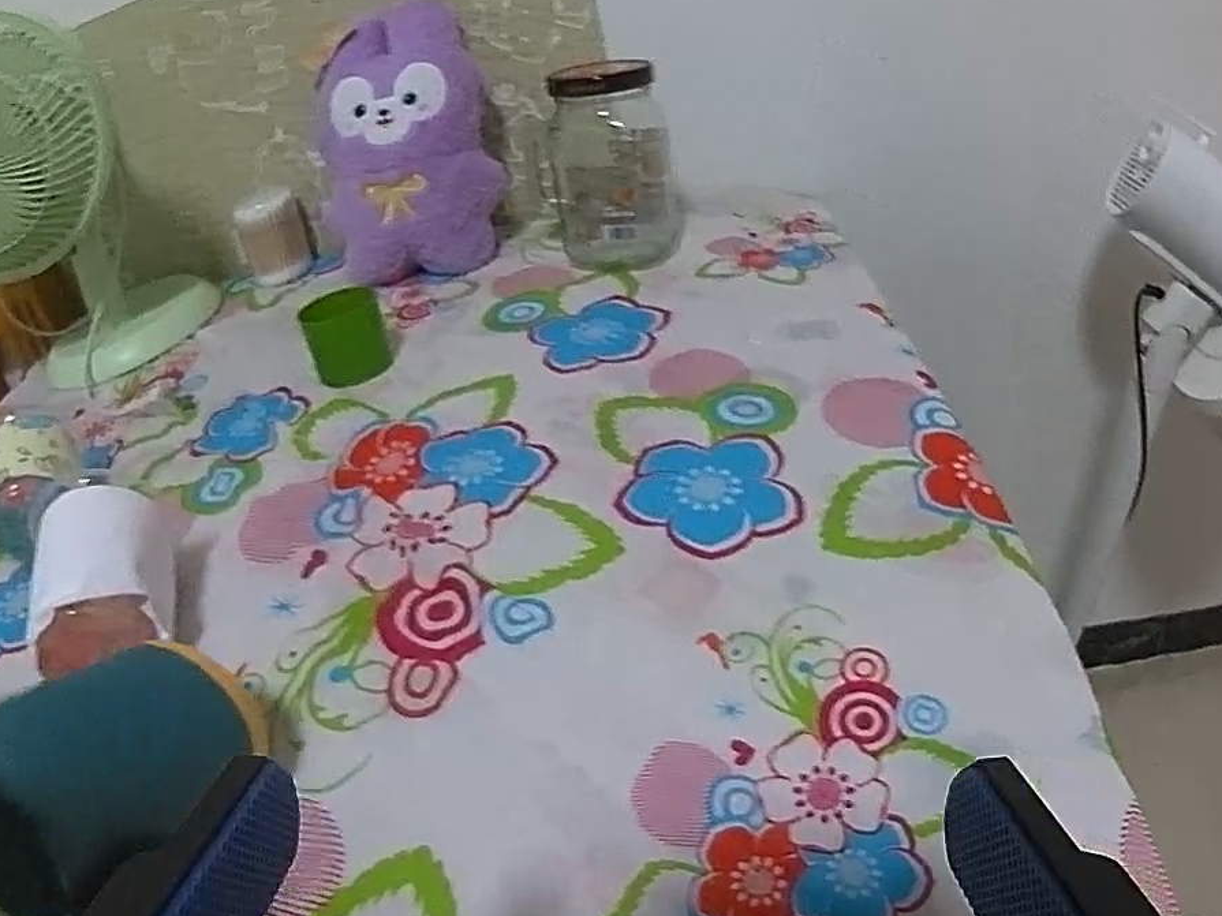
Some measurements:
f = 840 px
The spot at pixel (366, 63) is 17 centimetres above the work surface.
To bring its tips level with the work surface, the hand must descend 11 centimetres.
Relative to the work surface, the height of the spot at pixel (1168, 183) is 6 centimetres.
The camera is 23 centimetres above the work surface.
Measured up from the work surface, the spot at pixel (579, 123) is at 11 centimetres.
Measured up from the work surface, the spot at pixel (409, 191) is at 7 centimetres.
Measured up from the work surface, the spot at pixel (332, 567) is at 0 centimetres.
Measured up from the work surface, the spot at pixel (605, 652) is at 0 centimetres.
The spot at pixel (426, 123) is 12 centimetres above the work surface.
